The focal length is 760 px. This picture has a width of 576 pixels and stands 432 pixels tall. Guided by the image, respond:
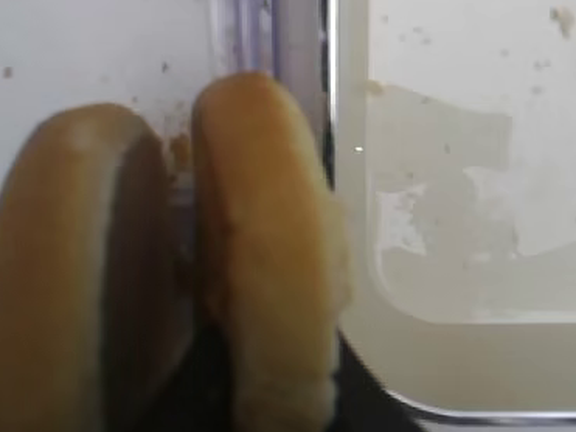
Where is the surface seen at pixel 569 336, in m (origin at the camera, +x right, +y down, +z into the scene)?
(0.064, 0.027, 0.176)

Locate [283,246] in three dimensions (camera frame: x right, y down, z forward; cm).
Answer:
(-0.1, 0.4, 9.3)

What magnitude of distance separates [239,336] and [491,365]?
9.3 cm

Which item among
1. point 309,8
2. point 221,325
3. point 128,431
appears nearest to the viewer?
point 128,431

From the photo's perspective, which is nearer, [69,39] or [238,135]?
[238,135]

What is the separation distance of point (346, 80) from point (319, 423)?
0.09 metres

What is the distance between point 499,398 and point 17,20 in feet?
0.42

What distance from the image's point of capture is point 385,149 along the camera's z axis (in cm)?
16.5

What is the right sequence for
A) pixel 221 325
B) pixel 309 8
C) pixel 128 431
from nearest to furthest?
pixel 128 431, pixel 221 325, pixel 309 8

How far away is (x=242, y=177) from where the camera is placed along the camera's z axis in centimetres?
10.1

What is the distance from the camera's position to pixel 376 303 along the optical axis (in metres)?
0.18

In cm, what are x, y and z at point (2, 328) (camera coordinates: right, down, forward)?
(-3.3, 1.3, 8.7)

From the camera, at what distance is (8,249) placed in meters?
0.09

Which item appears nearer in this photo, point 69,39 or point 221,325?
point 221,325

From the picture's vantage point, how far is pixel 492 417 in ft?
0.52

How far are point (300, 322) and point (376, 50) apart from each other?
0.276ft

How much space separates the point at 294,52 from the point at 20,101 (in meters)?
0.06

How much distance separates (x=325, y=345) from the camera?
0.300ft

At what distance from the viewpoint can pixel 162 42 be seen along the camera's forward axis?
0.522 feet

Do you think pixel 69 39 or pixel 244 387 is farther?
pixel 69 39

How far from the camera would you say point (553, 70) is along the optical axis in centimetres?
15.9

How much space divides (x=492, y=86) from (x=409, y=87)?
0.02 m

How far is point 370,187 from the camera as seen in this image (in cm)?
16.8
